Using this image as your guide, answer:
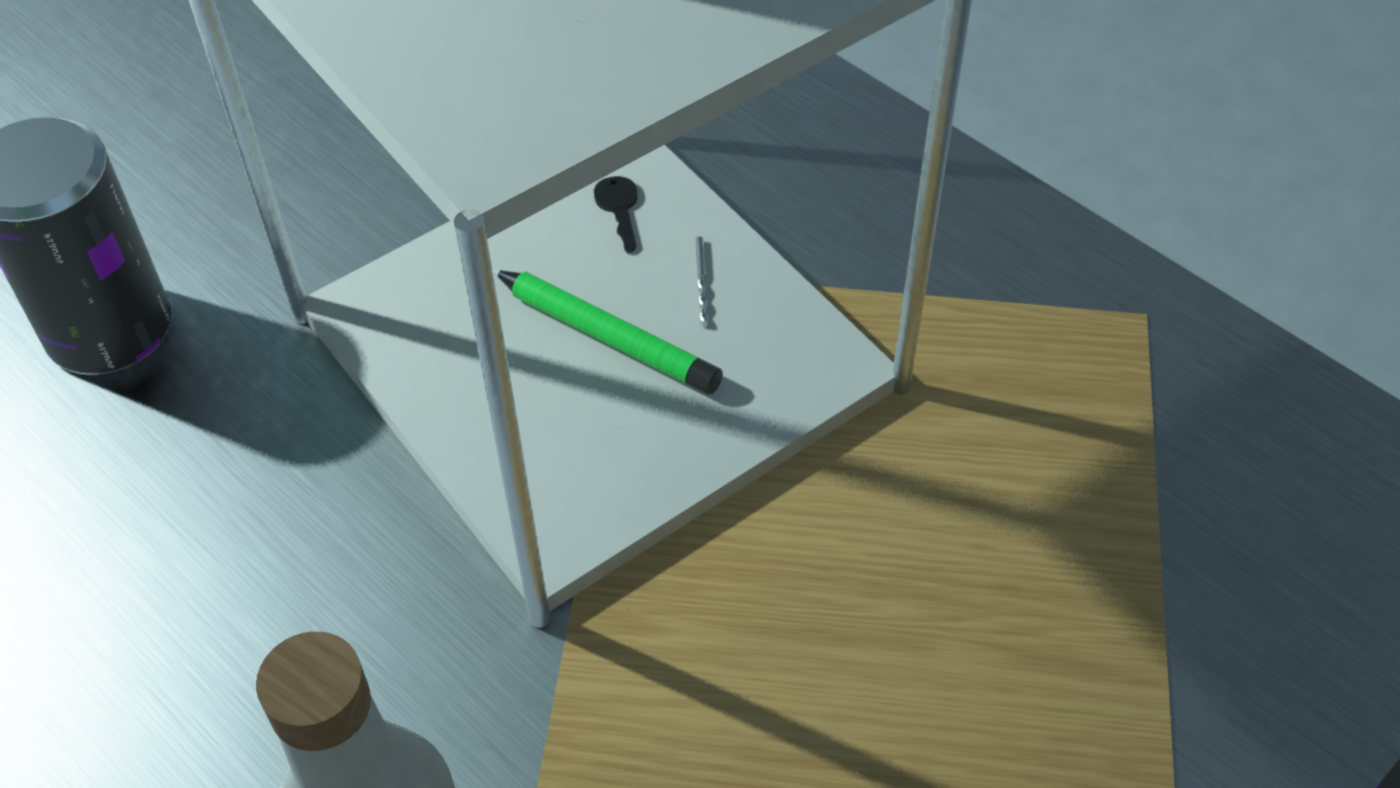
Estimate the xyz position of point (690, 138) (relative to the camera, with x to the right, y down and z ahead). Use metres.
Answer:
(-0.005, -0.146, 0.924)

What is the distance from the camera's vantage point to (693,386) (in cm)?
79.2

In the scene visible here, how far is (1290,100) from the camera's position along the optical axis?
2201mm

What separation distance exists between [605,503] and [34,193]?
0.966ft

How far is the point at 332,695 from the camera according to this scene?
1.517 feet

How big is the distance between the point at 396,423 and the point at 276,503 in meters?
0.07

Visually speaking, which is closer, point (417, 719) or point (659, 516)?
point (417, 719)

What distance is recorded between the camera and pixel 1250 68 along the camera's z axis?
224.0 cm

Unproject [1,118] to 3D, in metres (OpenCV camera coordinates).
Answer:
(-0.404, -0.159, 0.938)

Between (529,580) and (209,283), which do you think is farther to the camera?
(209,283)

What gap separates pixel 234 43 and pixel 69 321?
0.852 ft

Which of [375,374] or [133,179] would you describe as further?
[133,179]

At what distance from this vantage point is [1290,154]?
2.14 m

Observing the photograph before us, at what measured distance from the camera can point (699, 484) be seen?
2.511 ft

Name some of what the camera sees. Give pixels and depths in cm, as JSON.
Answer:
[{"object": "marker", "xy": [613, 330], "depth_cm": 80.4}, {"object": "can", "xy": [76, 249], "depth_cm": 75.3}]

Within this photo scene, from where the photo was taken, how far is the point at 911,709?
70.9 centimetres

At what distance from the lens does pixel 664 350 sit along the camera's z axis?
2.610ft

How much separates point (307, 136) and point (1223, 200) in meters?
1.47
